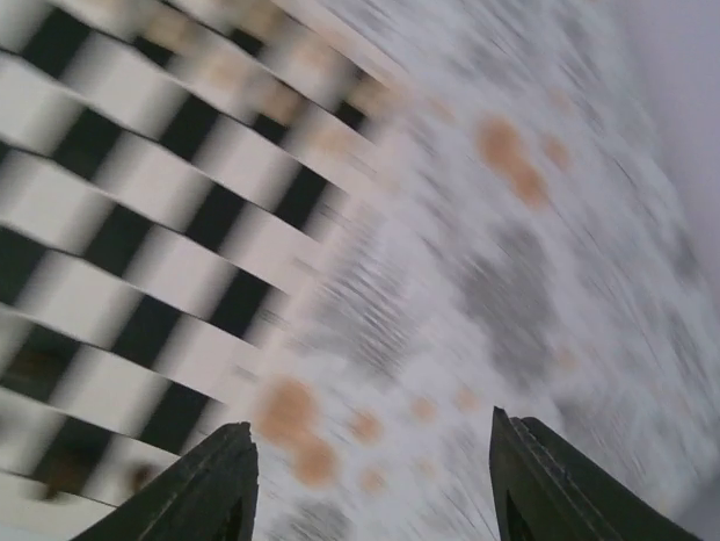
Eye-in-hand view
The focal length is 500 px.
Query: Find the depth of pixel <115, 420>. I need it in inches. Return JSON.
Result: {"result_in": 10.8}
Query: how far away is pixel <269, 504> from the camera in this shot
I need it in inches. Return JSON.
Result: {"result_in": 12.1}
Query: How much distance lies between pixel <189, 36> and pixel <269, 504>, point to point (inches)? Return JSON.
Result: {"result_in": 11.0}
